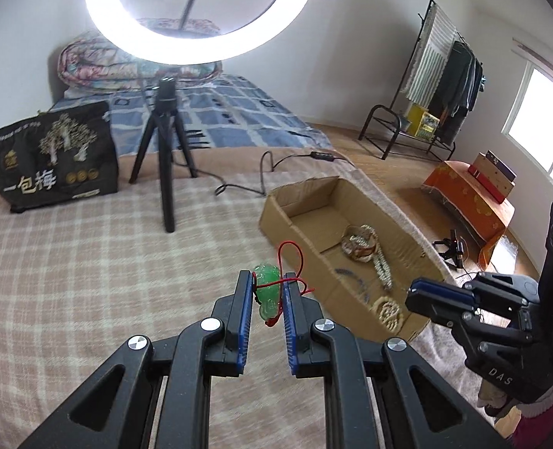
Operator: Estimate depth: the spot at (132, 126).
Robot: The camera sees the spot at (132, 126) at a depth of 50.5 cm.
Operator: distance camera the spot at (364, 224)
Robot: The distance between the lens and the spot at (364, 224) is 38.7 cm.
Operator: I'd like the distance from the camera to the spot at (363, 254).
Robot: The distance from the camera to the spot at (363, 254) is 33.3 cm.
Operator: what depth is the spot at (312, 63) at
Robot: In camera coordinates, the spot at (312, 63) has a depth of 143.8 cm.
Operator: How much further from the lens than the spot at (298, 245) is the spot at (283, 36)?
Robot: Along the viewing axis, the spot at (283, 36) lies beyond the spot at (298, 245) by 93.1 cm.
Operator: Checking: how far is the spot at (350, 136) from my camera right now?
Robot: The z-distance from the camera to the spot at (350, 136) is 188.8 cm.
Operator: How long would a straight line from the spot at (298, 245) to the spot at (363, 254) be?
Robot: The distance from the spot at (298, 245) to the spot at (363, 254) is 12.0 cm.
